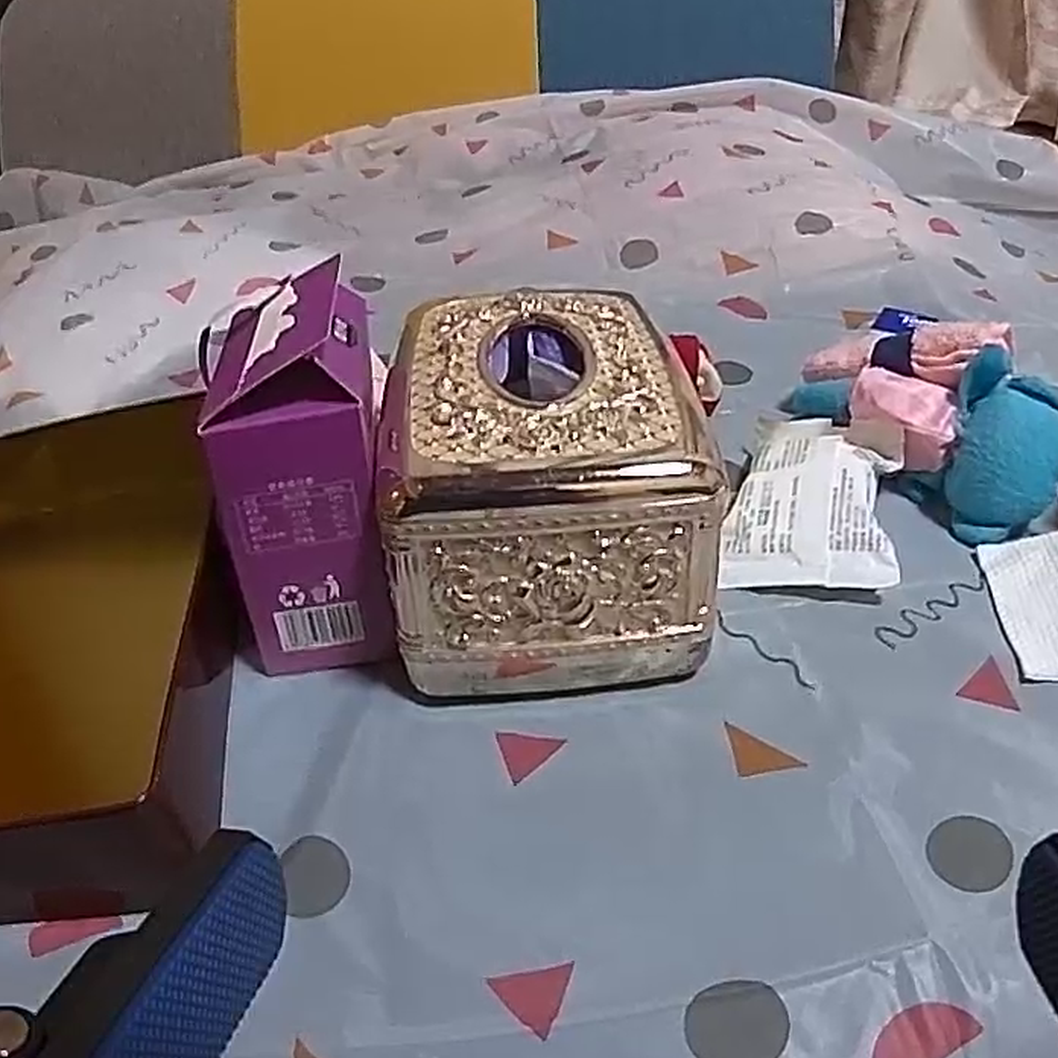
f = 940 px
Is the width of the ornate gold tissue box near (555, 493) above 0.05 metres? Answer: yes
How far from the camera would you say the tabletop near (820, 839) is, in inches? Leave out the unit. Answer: 12.1
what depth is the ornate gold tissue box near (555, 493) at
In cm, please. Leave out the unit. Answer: 30.9
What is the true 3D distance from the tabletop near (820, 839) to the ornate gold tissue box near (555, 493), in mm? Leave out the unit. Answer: 148
